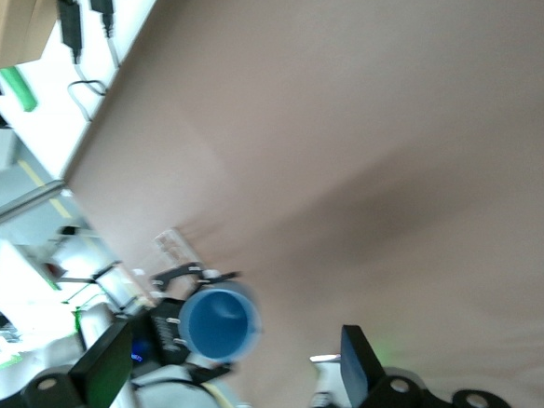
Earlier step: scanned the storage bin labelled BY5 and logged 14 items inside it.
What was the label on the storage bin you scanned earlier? The storage bin was labelled BY5.
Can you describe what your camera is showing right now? A tilted view shows a blue cup beside black mechanical parts, a broad brownish surface, dark gripper parts along the bottom edge, and cables on a white surface at the top left.
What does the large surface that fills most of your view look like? It is a plain, smooth, brownish-beige surface with soft shadows on it.
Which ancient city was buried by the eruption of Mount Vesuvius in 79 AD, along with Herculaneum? Pompeii
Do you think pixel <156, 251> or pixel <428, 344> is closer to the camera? Pixel <428, 344>, it seems.
